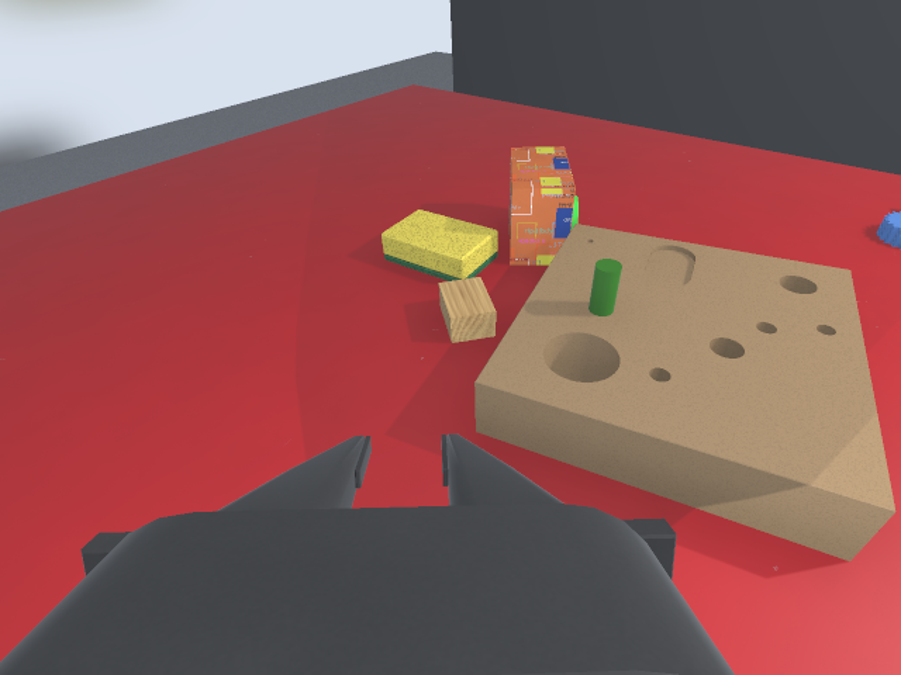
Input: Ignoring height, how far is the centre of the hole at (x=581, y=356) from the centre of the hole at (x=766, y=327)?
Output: 12.2 cm
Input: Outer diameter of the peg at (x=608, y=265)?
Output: 1.7 cm
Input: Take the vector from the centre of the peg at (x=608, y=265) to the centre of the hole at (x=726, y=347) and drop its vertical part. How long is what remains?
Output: 7.9 cm
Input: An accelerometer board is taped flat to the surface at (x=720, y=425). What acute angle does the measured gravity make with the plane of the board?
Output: 90 degrees
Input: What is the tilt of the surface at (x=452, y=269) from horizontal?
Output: 89 degrees
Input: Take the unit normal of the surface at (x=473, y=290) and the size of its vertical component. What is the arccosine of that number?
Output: 0 degrees
